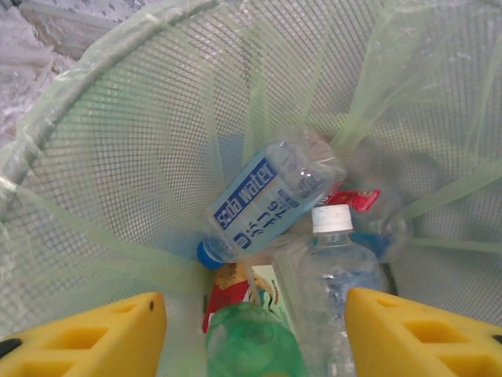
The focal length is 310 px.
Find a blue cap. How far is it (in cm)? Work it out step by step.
Pixel: (213, 265)
Edges: (197, 246), (217, 268)
Size in pixels = sqrt((217 - 197)^2 + (268 - 246)^2) = 30 px
Actual size ≈ 2.9 cm
Distance = focal length * actual size / size in pixels = 310 * 2.9 / 30 = 30.0 cm
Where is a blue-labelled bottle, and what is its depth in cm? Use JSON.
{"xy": [290, 174], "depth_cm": 21.2}
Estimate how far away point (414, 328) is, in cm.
7.0
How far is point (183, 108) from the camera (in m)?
0.18
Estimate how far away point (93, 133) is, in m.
0.14
